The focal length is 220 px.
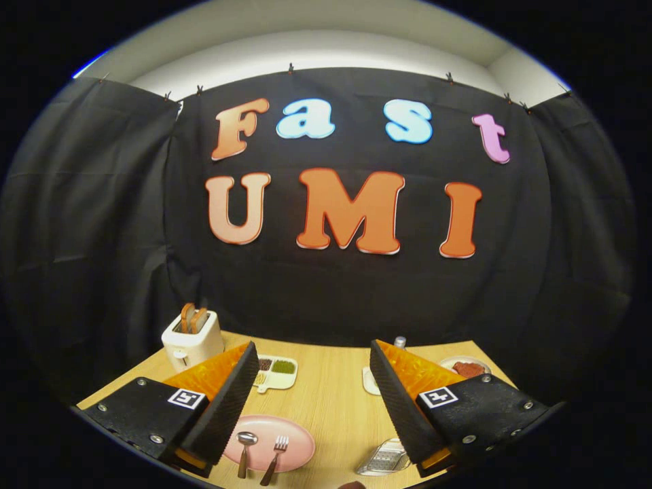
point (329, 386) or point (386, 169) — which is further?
point (386, 169)

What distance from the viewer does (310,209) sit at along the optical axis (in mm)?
763

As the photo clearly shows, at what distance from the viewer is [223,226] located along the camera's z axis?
833 mm

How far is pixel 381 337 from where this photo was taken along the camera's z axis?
764 mm

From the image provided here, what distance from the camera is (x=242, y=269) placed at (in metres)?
0.841

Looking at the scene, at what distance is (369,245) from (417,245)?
6.48 inches

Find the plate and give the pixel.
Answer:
(297, 441)

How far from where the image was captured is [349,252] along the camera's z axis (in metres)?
0.756

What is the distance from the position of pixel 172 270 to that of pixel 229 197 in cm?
48.2

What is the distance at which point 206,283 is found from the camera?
0.890 m

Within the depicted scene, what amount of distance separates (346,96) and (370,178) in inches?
16.96

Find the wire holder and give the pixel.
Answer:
(385,458)

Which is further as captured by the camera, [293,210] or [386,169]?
[293,210]

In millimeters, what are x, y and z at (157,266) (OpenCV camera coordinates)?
(-756, 105, 787)

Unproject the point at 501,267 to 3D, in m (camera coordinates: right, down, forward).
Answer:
(0.681, 0.090, 0.659)

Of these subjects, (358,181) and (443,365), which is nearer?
(443,365)

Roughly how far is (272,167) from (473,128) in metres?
0.834

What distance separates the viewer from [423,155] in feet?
2.210

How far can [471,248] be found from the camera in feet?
2.218
